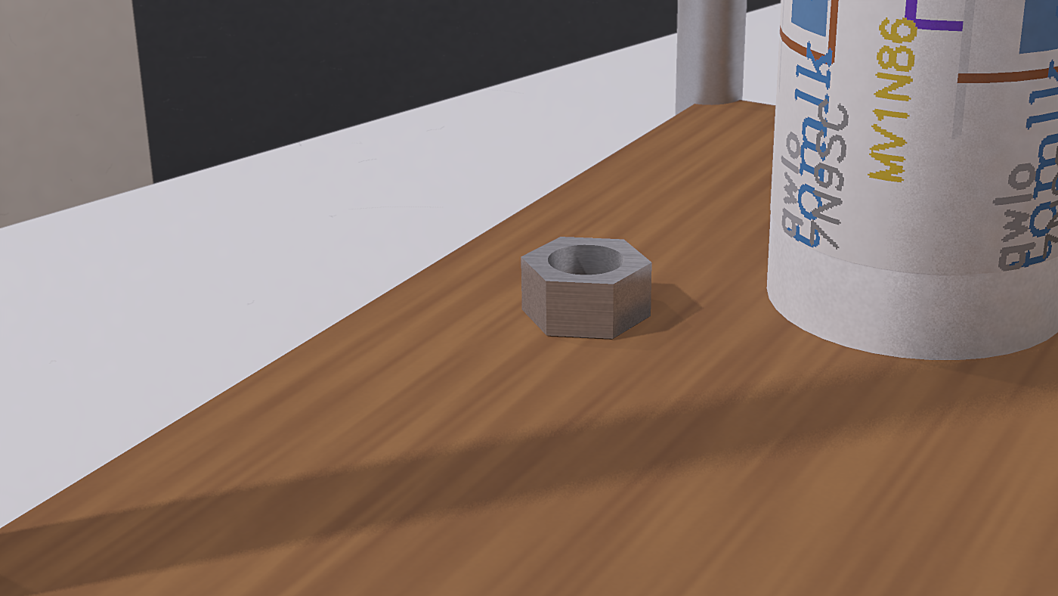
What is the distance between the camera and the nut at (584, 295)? Roughly 26.4 cm from the viewpoint.
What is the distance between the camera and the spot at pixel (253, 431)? Roughly 24.0 cm from the viewpoint.
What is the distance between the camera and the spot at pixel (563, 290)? Roughly 26.4 cm from the viewpoint.
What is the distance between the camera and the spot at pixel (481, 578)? Roughly 20.5 cm from the viewpoint.
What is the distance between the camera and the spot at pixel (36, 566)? Roughly 20.8 cm from the viewpoint.
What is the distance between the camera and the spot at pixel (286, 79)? Roughly 341.8 cm from the viewpoint.
